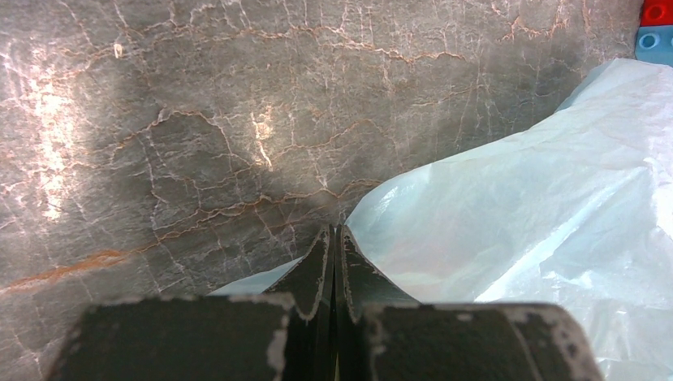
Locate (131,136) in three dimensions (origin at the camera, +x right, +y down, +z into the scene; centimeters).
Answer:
(-6.1, -1.6, 10.6)

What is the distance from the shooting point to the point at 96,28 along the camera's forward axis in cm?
9.3

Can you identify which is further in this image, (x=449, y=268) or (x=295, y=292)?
(x=449, y=268)

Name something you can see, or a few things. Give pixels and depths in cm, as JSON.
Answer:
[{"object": "grey marbled table", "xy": [193, 116], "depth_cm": 11.2}]

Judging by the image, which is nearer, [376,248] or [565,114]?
[376,248]

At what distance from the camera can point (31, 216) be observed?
0.100m

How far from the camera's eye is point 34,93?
3.61 inches

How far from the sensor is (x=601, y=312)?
0.645 feet

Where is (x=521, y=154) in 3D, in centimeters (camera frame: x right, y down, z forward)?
(9.5, -1.8, 17.9)

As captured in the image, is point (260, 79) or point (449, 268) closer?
point (260, 79)

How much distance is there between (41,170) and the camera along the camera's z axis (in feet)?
0.321

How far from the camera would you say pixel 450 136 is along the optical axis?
0.169m

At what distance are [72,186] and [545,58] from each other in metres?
0.216

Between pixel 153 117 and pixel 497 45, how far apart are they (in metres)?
0.151

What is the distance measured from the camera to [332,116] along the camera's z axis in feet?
0.443

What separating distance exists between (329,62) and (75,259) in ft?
0.345

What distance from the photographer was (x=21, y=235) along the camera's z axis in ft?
0.330

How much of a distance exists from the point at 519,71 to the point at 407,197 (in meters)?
0.088
